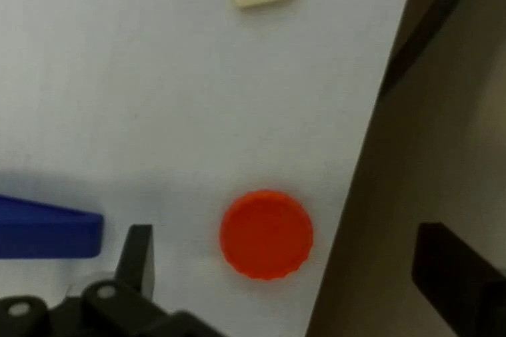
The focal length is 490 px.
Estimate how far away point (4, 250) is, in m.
0.16
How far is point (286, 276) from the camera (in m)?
0.18
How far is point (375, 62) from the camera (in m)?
0.15
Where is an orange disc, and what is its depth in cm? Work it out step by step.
Location: (265, 227)
Edge pixels: (220, 234), (313, 234)
Size in the image = 313 - 220 = 93 px
Actual size ≈ 3.1 cm
Distance from the camera = focal length * actual size / size in the image = 490 * 3.1 / 93 = 16.3 cm
